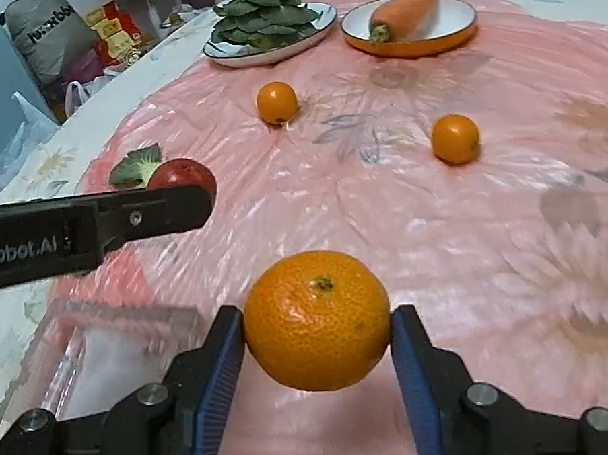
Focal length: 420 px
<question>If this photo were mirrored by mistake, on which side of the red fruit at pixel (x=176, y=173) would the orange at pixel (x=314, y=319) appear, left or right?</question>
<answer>Left</answer>
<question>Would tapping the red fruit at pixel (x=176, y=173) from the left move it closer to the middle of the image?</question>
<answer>Yes</answer>
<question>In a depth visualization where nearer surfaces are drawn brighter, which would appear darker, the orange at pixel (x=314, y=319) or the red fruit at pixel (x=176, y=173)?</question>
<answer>The red fruit</answer>
